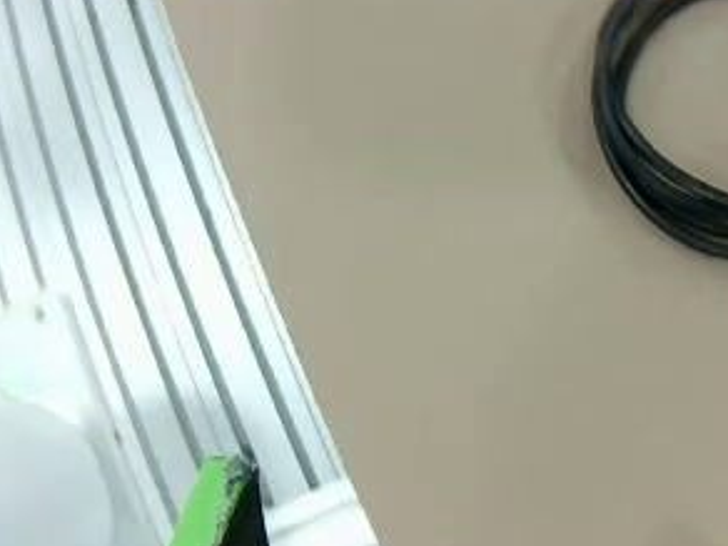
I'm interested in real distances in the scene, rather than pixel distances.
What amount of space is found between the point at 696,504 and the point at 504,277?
12.8 centimetres

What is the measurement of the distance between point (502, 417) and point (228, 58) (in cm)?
20.7

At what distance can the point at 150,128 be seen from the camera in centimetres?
57.4

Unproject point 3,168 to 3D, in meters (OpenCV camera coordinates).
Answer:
(-0.249, -0.070, 0.587)

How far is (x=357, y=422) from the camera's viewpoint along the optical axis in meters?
0.382

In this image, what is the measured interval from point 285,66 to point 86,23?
0.254 metres

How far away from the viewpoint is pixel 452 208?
0.389m

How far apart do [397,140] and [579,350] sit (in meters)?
0.121

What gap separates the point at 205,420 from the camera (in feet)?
1.776

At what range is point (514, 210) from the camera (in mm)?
385

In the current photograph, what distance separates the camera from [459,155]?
0.392m

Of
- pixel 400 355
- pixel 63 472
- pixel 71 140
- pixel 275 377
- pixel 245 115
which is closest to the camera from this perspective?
pixel 400 355

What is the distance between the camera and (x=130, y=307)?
1.831 ft

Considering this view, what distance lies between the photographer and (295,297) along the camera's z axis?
0.393 meters

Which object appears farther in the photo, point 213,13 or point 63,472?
point 63,472

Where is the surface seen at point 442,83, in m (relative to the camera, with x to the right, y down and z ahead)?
(0.034, -0.085, 0.398)

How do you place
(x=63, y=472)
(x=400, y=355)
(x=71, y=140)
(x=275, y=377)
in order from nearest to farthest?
1. (x=400, y=355)
2. (x=63, y=472)
3. (x=275, y=377)
4. (x=71, y=140)

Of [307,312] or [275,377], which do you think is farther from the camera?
[275,377]

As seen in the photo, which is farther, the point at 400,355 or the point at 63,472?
the point at 63,472

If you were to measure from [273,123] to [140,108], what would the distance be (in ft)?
0.668

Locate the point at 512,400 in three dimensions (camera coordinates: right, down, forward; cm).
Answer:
(6.2, 5.4, 37.4)

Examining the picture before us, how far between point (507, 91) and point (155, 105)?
0.893 ft

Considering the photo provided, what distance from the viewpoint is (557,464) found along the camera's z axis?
36.8 cm
